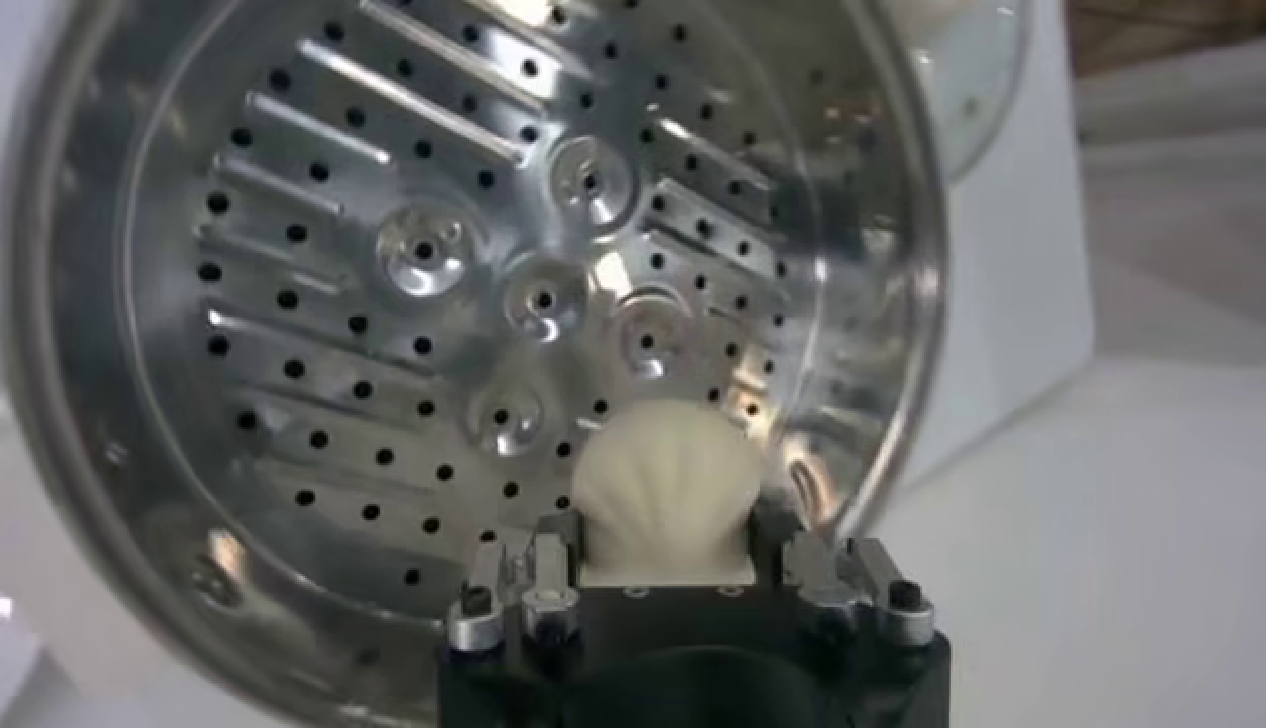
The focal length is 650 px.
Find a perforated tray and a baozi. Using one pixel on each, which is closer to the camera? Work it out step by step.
Perforated tray: pixel (378, 317), depth ≈ 24.3 cm
Baozi: pixel (659, 489), depth ≈ 21.4 cm
Depths: 21.4 < 24.3
Closer to the camera: baozi
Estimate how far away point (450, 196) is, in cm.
24.7
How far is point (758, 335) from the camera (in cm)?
31.7
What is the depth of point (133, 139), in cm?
18.8
